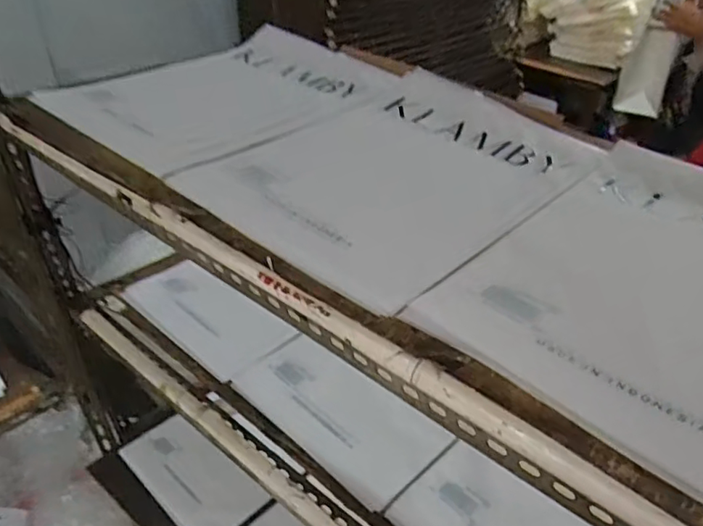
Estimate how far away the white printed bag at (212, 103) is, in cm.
78.5
